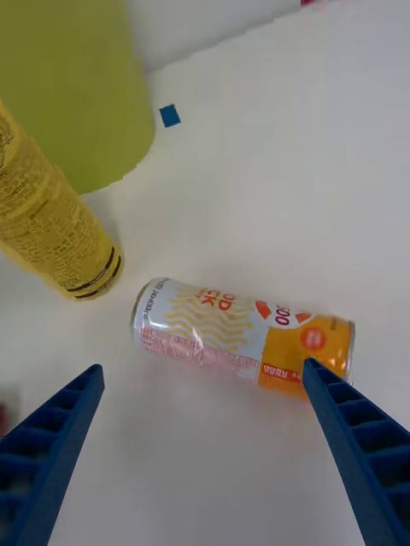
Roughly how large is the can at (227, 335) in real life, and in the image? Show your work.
Actual size: about 13.1 cm
Opposite edges: (133, 313), (350, 364)
Apparent size = sqrt((350 - 133)^2 + (364 - 313)^2) = 223 px
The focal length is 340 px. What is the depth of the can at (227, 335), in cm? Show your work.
Depth = focal length * actual size / apparent size = 340 * 13.1 / 223 = 20.0 cm
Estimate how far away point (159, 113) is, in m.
0.391
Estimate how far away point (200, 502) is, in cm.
20.3
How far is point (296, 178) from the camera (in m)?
0.303
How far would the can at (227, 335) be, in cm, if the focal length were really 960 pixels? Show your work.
Depth = focal length * actual size / apparent size = 960 * 13.1 / 223 = 56.4 cm
